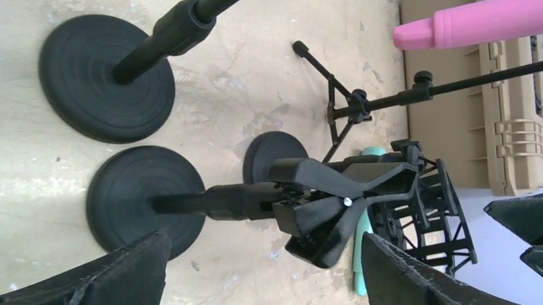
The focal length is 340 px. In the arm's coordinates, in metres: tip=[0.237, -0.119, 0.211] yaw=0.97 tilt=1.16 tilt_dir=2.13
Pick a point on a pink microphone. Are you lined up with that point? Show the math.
Pink microphone: pixel (537, 12)
Where the gripper would land if lowered vertically: (112, 235)
Offset right in the picture ~ 0.191 m
Offset up in the picture ~ 0.165 m
Picture right, in the arm's axes = (cos(yaw), sin(yaw)) = (cos(0.97), sin(0.97)) = (0.565, 0.825)
Picture up, in the arm's axes = (-sin(yaw), cos(yaw)) = (-0.825, 0.565)
Move = offset right * picture right + offset up * picture up = 0.191 * (0.565, 0.825) + 0.165 * (-0.825, 0.565) = (-0.028, 0.251) m
New position = tip + move = (0.237, -0.119) + (-0.028, 0.251) = (0.209, 0.132) m
Distance to move = sqrt((-0.028)**2 + 0.251**2) = 0.253 m
Lined up (within 0.02 m)? 0.253 >= 0.02, so no
